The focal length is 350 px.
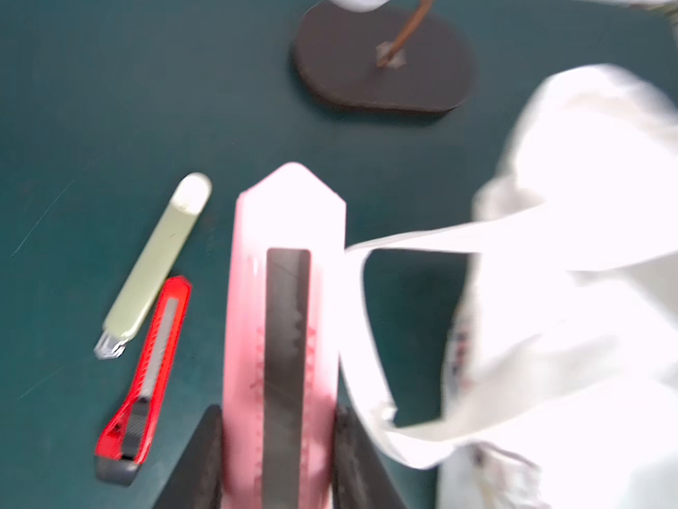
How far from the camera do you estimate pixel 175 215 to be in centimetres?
28.8

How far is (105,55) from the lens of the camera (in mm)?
297

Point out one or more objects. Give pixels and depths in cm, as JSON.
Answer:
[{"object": "red knife", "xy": [151, 366], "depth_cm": 26.9}, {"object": "pale green knife", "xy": [157, 265], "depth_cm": 27.8}, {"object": "pink art knife", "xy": [244, 307], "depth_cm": 7.9}]

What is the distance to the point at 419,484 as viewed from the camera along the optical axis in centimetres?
34.6

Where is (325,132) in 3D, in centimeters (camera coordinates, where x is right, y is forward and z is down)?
(-1.6, 36.6, -12.2)

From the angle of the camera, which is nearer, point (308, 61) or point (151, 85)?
point (151, 85)

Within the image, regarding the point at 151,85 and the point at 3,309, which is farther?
the point at 151,85

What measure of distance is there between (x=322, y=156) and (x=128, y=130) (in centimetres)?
19.2

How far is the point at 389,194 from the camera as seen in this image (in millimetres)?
380

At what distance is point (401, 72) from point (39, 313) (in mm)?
413

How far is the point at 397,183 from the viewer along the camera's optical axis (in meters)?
0.386

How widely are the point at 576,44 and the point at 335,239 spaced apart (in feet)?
1.987

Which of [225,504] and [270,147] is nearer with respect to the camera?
[225,504]

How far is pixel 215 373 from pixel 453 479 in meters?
0.225

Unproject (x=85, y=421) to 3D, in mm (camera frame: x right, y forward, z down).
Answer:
(-203, 255, 126)

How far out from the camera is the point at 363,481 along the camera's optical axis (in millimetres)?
73

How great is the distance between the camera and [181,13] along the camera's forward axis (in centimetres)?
33.1

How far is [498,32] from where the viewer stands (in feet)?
1.564
